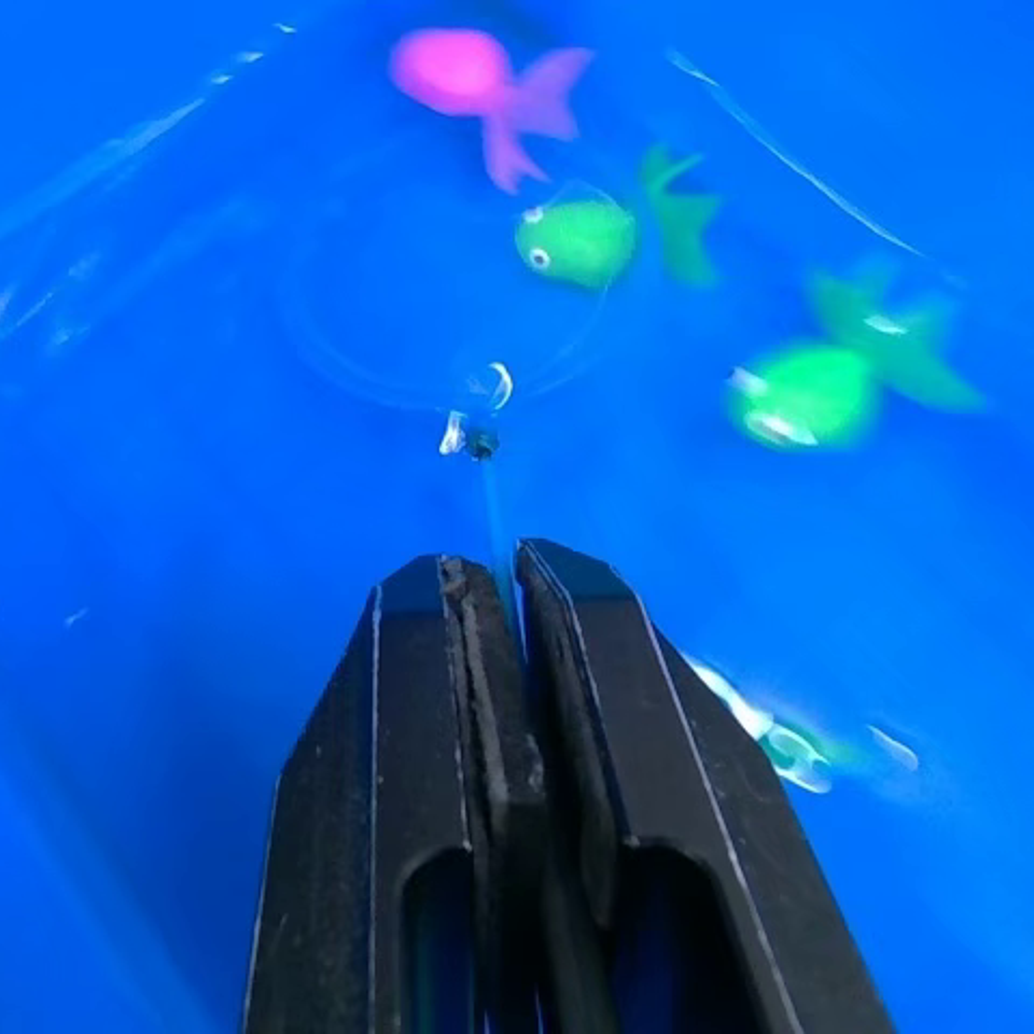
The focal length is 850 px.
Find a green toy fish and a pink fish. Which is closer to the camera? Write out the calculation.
Green toy fish: pixel (802, 397), depth ≈ 14.4 cm
Pink fish: pixel (451, 70), depth ≈ 16.6 cm
Comparison: 14.4 < 16.6
Closer: green toy fish
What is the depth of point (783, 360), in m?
0.146
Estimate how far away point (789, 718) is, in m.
0.129
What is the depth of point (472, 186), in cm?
15.8
